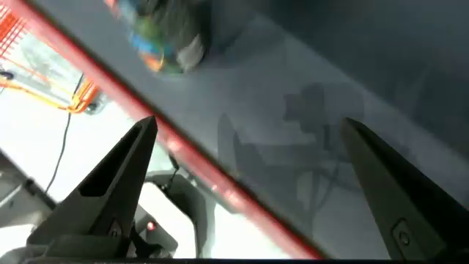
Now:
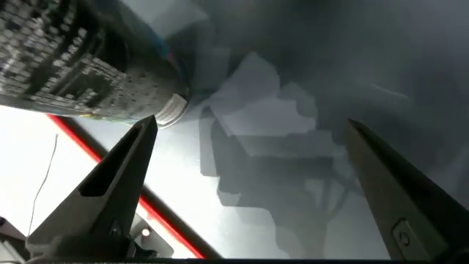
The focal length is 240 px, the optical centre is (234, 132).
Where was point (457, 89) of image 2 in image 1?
[416, 34]
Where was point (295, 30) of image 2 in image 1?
out of view
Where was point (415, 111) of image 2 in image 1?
[384, 51]
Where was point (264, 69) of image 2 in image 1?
[261, 22]
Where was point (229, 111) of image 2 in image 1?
[234, 55]
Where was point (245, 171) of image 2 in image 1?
[247, 100]
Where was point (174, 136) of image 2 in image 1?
[189, 76]
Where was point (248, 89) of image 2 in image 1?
[249, 37]
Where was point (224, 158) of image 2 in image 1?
[230, 91]
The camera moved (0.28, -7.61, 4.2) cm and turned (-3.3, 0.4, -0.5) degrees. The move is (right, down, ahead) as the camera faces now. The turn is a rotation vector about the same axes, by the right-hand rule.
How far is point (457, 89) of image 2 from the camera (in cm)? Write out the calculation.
In image 1: (416, 34)
Lens distortion: small
With the camera's turn undone = (416, 34) rotated by (3.3, -0.4, 0.5) degrees = (419, 20)
Shift in y = 20 - 89 = -69 px
Pixels from centre = 20 - 132 = -112 px
Depth = (focal length * move down - pixels from centre * move ahead) / shift = (240 * (-7.61) - (-112) * 4.2) / (-69) = (-1826.4 - (-470.4)) / (-69) = -1356 / (-69) = 19.7 cm
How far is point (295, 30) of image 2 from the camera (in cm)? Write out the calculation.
In image 1: out of view, so can't triangulate
Depth ≈ 20.3 cm
